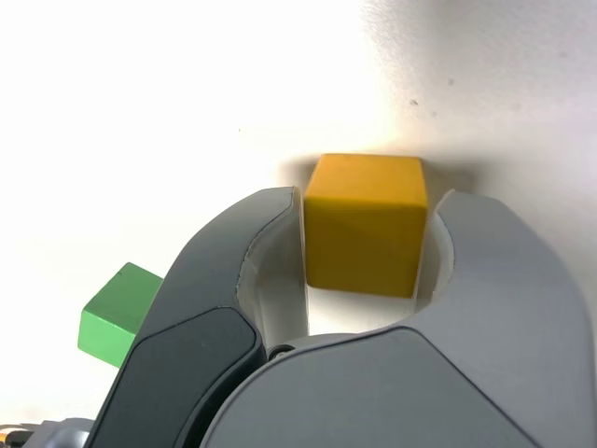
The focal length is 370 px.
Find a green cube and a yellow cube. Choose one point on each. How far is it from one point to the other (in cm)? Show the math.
Green cube: at (113, 316), depth ≈ 18.7 cm
Yellow cube: at (366, 201), depth ≈ 11.1 cm
Difference across the image ≈ 12.8 cm
Depth difference = 18.7 - 11.1 = 7.6 cm
Straight-line distance = sqrt(difference across the image^2 + depth difference^2) = sqrt(12.8^2 + 7.6^2) = 14.9 cm
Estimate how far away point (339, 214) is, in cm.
11.4
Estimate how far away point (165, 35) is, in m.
0.140
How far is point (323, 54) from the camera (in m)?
0.131
